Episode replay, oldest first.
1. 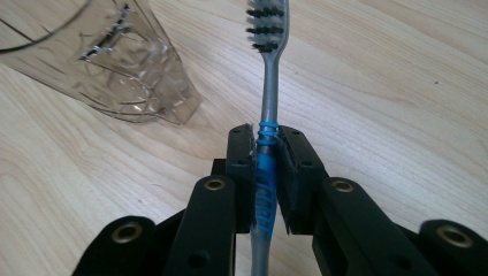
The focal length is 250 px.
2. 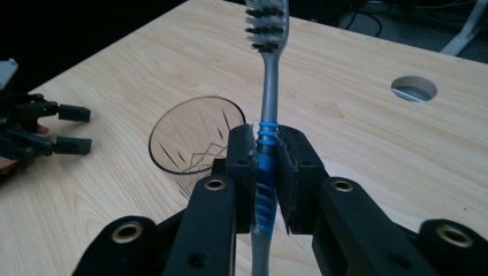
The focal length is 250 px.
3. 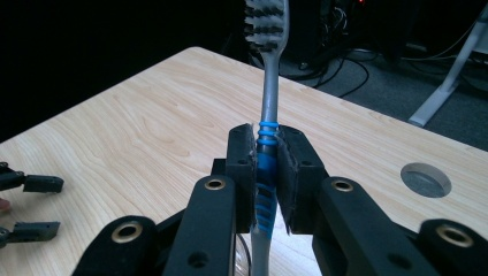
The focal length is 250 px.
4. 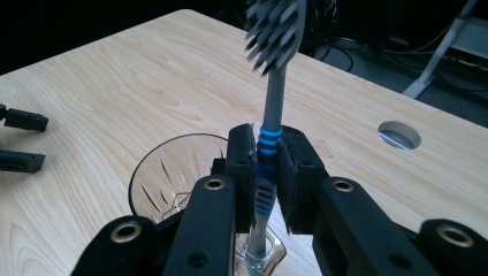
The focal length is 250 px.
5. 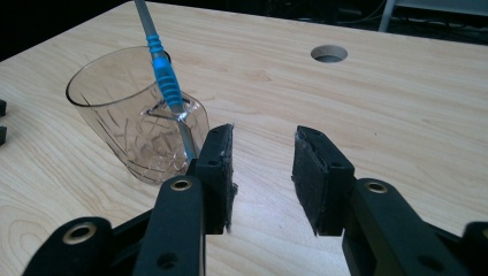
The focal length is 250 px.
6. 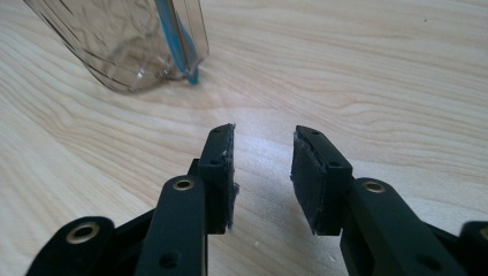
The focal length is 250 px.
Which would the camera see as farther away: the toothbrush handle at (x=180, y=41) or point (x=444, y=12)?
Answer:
point (x=444, y=12)
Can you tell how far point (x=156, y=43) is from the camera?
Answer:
15.1 cm.
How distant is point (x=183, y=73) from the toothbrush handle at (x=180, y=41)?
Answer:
Around 2.9 cm.
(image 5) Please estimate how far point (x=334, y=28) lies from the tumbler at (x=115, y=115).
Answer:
approx 36.8 cm
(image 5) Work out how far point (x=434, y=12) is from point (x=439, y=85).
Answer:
~186.4 cm
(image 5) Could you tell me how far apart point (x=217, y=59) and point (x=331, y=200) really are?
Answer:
34.0 cm or so.
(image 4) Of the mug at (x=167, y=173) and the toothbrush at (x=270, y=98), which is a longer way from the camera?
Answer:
My answer is the mug.
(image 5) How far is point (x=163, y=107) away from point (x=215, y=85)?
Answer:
My estimate is 17.0 cm.
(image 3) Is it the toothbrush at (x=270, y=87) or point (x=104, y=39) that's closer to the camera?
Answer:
Looks like the toothbrush at (x=270, y=87).
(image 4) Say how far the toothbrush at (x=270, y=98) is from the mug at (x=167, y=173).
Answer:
Around 12.5 cm, point to point.
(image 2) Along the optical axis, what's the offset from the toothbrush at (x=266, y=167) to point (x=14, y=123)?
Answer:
Point (x=14, y=123) is farther by 21.7 cm.
